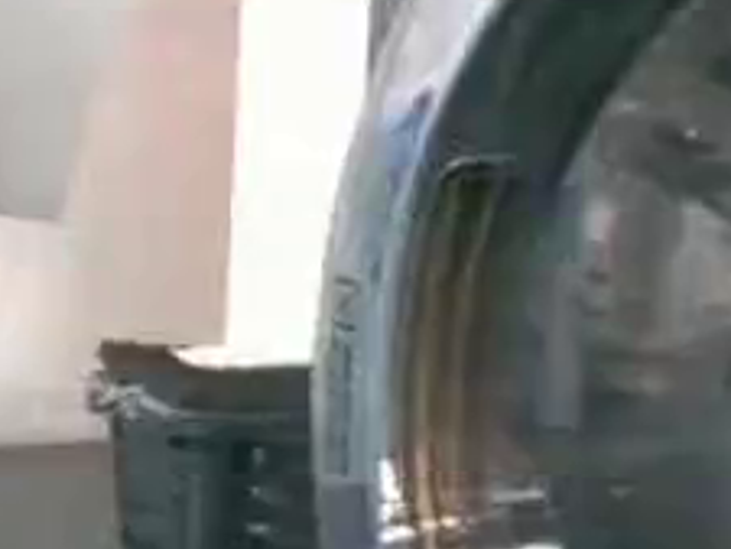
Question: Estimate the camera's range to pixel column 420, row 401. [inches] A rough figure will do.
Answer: 18 inches

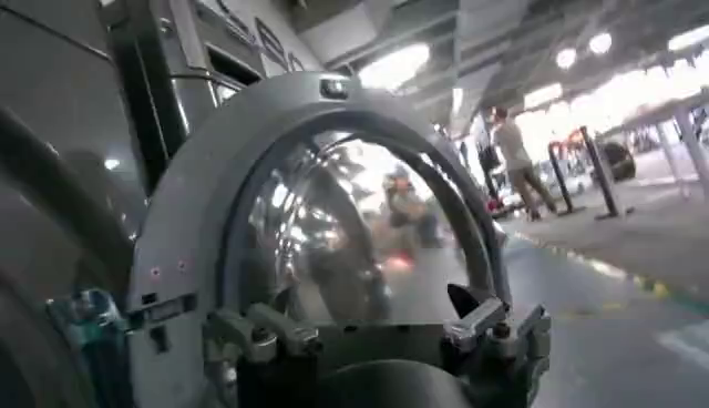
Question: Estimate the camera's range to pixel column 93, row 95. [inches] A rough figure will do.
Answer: 13 inches

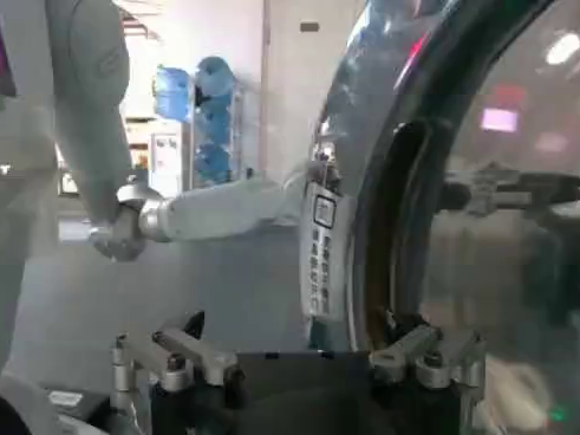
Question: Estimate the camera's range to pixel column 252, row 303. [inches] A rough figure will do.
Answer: 68 inches

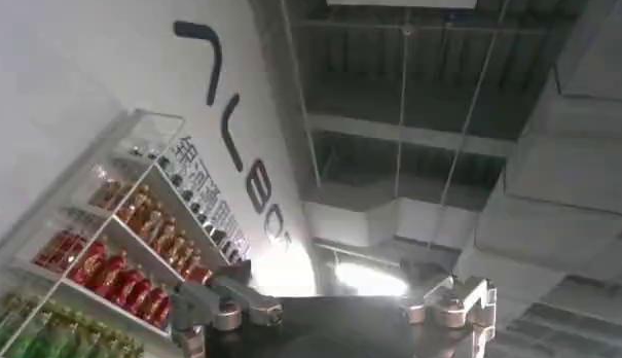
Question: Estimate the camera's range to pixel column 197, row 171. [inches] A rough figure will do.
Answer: 97 inches

